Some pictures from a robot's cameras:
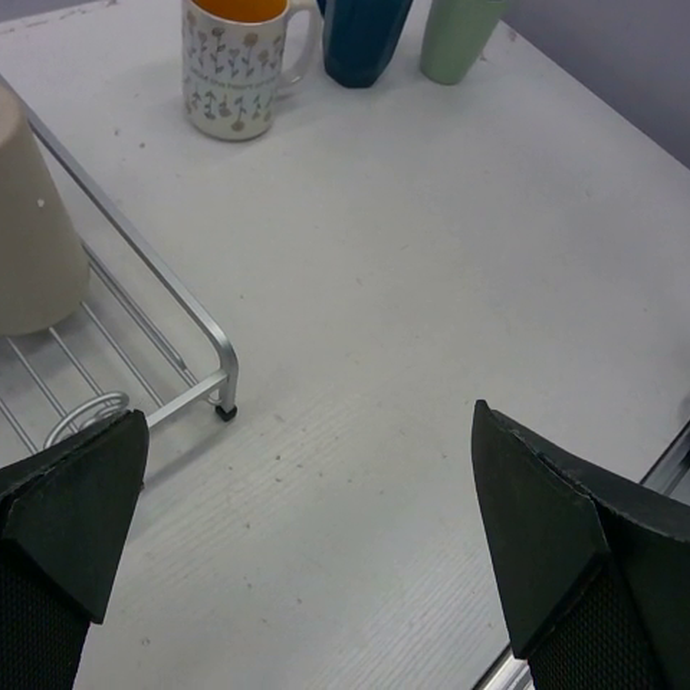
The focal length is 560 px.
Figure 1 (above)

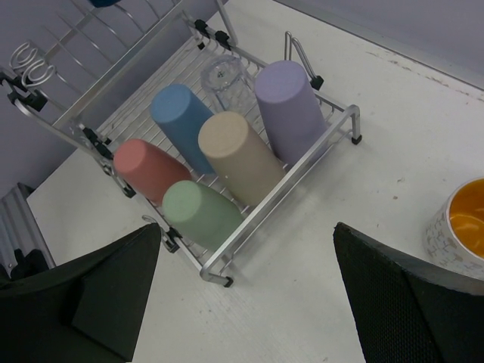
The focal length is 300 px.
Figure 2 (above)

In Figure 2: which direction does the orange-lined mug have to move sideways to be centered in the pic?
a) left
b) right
a

